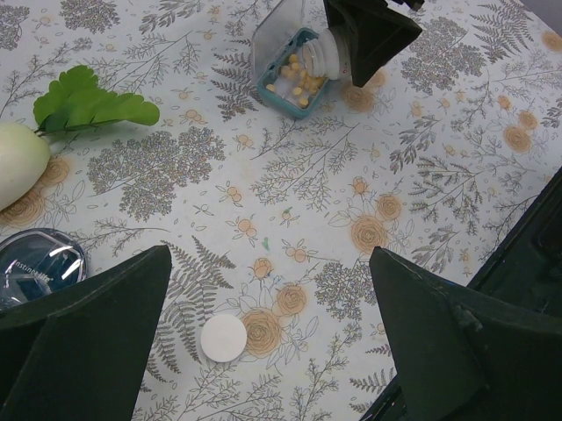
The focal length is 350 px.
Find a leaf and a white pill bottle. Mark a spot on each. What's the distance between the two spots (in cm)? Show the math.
Leaf: pixel (81, 78), depth ≈ 34.0 cm
White pill bottle: pixel (327, 59), depth ≈ 34.0 cm
Difference in the image plane ≈ 24.6 cm
Depth difference = 34.0 − 34.0 = 0.0 cm
Total distance = √(difference in the image plane² + depth difference²) = √(24.6² + 0.0²) = 24.6 cm
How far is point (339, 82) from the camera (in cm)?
41.2
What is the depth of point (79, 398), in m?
0.081
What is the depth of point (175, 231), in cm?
31.6
